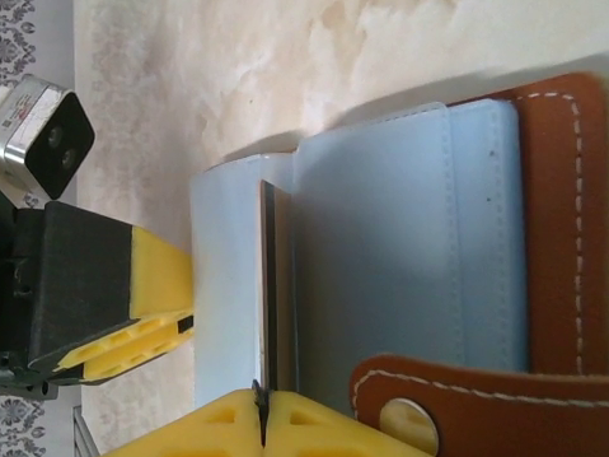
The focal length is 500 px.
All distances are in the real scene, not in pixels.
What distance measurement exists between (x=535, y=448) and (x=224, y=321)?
0.366ft

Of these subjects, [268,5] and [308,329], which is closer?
[308,329]

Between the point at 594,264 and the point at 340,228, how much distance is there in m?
0.06

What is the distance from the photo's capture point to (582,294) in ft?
0.26

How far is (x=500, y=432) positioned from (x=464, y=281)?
3.1cm

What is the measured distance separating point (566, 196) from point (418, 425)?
0.04 meters

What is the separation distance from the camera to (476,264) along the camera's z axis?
94 millimetres

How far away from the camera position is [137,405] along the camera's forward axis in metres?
0.32

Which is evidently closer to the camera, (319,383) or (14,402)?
(319,383)

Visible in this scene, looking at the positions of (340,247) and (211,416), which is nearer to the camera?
(211,416)

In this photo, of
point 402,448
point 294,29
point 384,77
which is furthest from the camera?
point 294,29

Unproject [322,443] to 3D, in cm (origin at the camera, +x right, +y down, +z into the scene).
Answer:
(0.2, 3.0, 7.1)

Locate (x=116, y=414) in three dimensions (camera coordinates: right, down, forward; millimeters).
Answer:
(-148, 146, 382)

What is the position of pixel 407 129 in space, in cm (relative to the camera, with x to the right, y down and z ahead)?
(2.1, -2.0, 10.5)

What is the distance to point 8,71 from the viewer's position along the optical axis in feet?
1.78

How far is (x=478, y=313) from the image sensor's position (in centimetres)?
9.4

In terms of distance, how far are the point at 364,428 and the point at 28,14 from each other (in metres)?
0.64

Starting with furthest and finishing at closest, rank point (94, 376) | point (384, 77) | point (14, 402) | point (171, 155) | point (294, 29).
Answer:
1. point (14, 402)
2. point (171, 155)
3. point (94, 376)
4. point (294, 29)
5. point (384, 77)

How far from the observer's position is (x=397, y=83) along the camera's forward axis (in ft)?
0.38

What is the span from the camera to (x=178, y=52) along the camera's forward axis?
0.24 metres

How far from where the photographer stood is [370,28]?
4.78 inches

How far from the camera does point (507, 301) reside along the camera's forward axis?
89 mm

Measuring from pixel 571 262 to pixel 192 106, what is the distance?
0.18m
